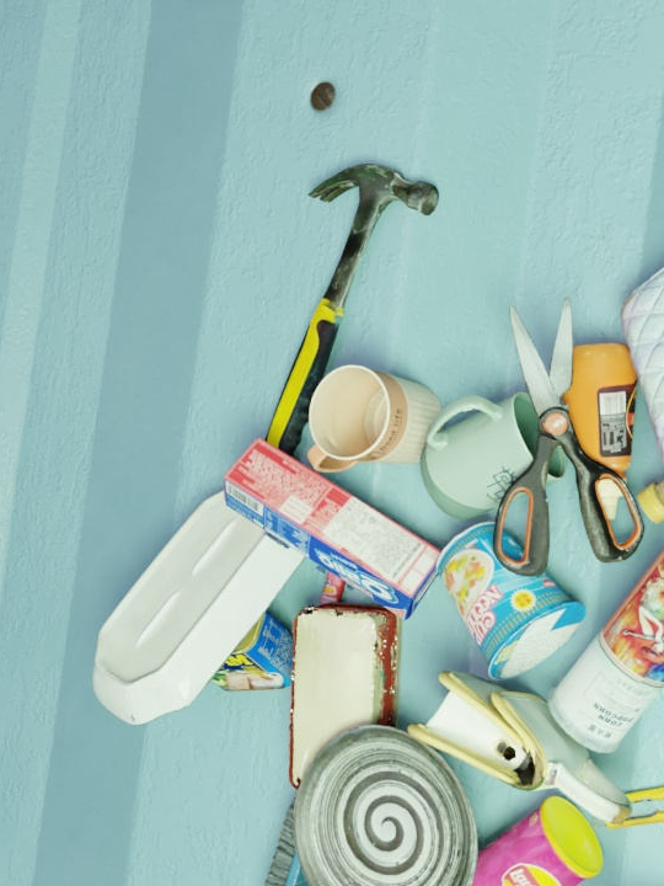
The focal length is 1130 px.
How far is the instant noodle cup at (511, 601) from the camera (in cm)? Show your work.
Edge pixels: (443, 549), (557, 650)
True size ≈ 13.1 cm
Size in the image = √((557 - 443)² + (650 - 549)²) = 152 px
Distance = focal length · true size / size in the image = 1130 · 13.1 / 152 = 97.4 cm
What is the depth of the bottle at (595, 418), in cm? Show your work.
Edge pixels: (619, 342), (610, 470)
True size ≈ 10.7 cm
Size in the image = √((619 - 610)² + (470 - 342)²) = 128 px
Distance = focal length · true size / size in the image = 1130 · 10.7 / 128 = 94.5 cm
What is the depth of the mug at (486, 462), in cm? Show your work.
Edge pixels: (473, 395), (473, 518)
True size ≈ 10.5 cm
Size in the image = 518 - 395 = 123 px
Distance = focal length · true size / size in the image = 1130 · 10.5 / 123 = 96.5 cm
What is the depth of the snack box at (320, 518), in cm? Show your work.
Edge pixels: (233, 465), (427, 588)
True size ≈ 20.8 cm
Size in the image = √((427 - 233)² + (588 - 465)²) = 230 px
Distance = focal length · true size / size in the image = 1130 · 20.8 / 230 = 102.2 cm
